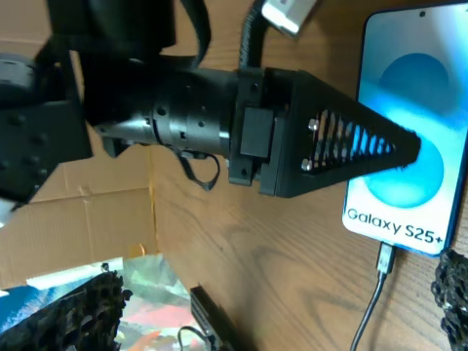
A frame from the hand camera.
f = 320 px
Input: What's the approach-axis offset to the phone at [427, 50] from the fingertips, in millimeters?
Output: In the pointing direction, the distance still to close between the jaws and the phone at [427, 50] is 140 millimetres.
Input: What would it take, sideways and vertically, for the arm to point at the phone at [427, 50], in millimeters?
Output: Pointing the fingers straight at the phone at [427, 50] calls for a shift of 101 millimetres right and 60 millimetres up.
